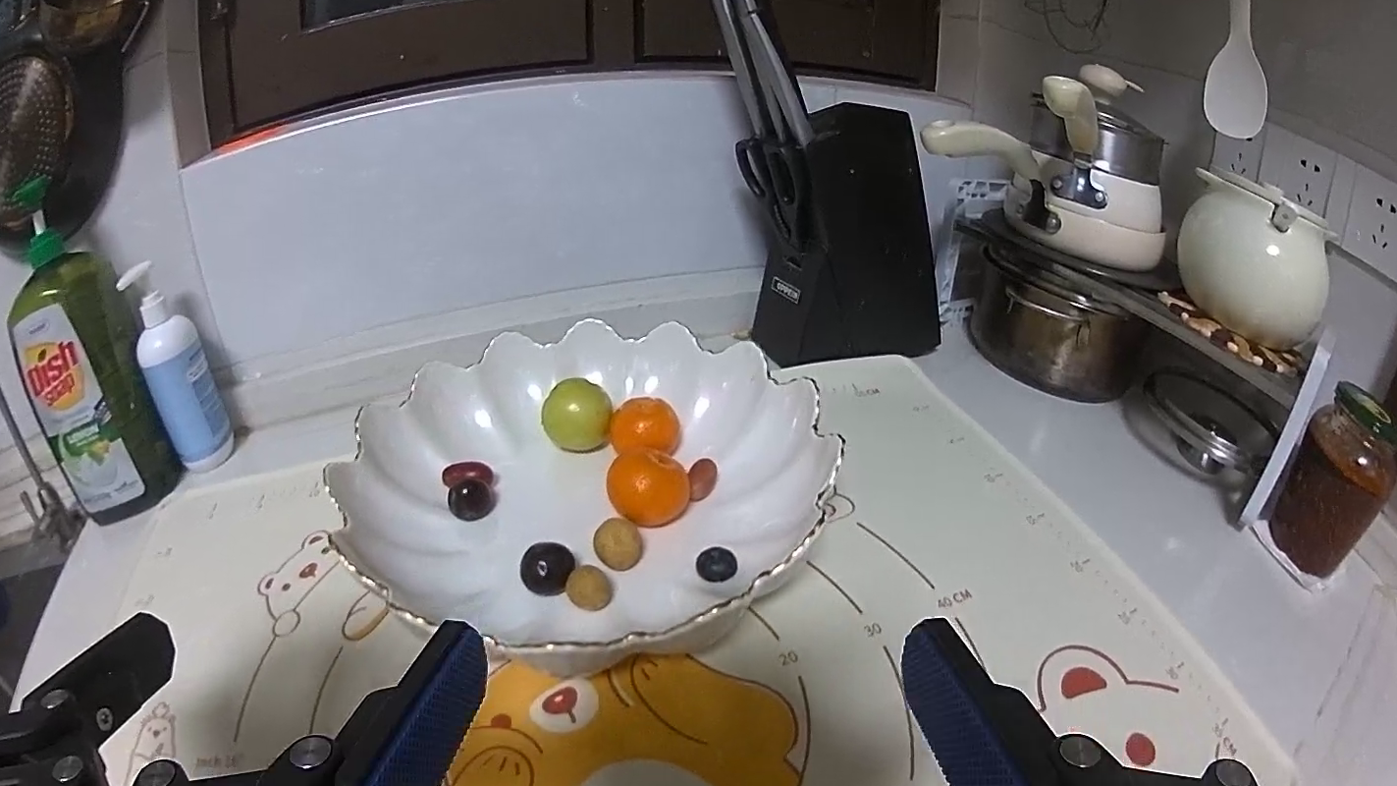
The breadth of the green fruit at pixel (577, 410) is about five centimetres.
